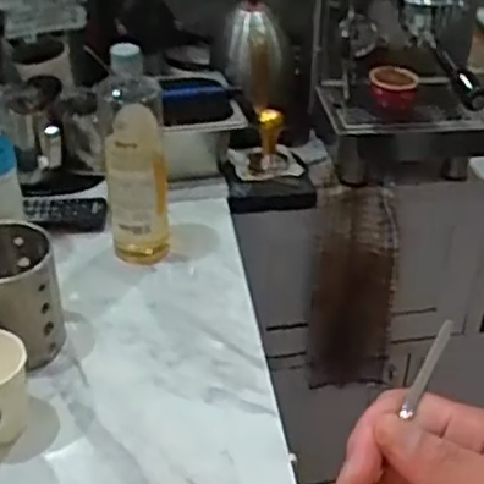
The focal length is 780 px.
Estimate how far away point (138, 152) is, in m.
0.88
